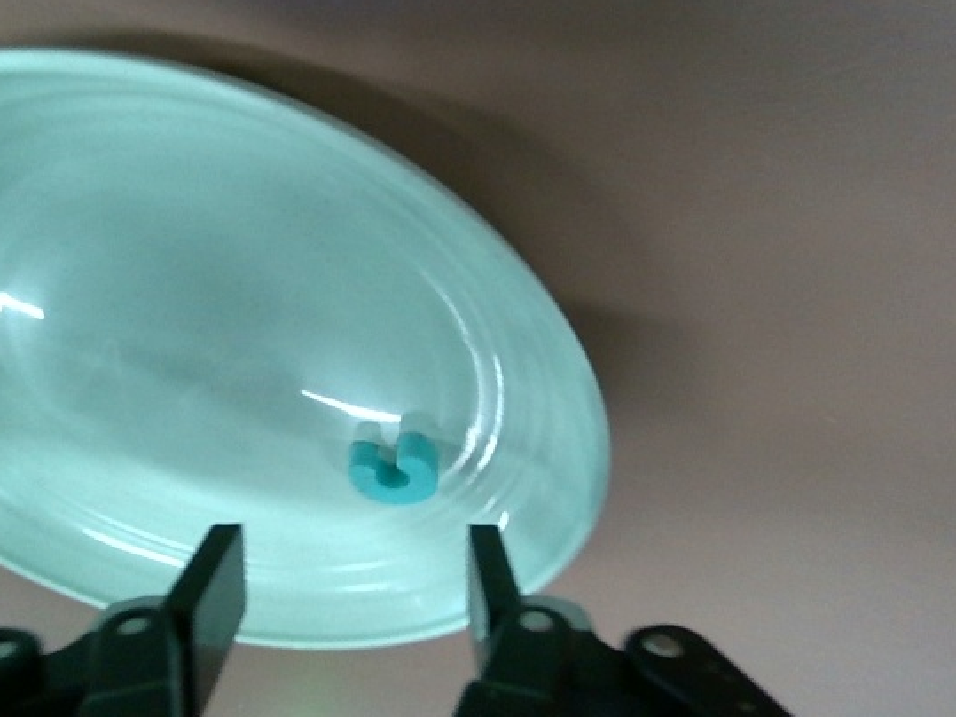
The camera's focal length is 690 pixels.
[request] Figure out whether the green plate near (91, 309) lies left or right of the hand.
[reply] Left.
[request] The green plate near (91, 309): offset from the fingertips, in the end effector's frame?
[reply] Left by 6.8 cm, up by 5.8 cm, forward by 1.6 cm.
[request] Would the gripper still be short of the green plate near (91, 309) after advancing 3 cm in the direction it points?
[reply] No.
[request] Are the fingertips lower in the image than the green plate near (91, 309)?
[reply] Yes.
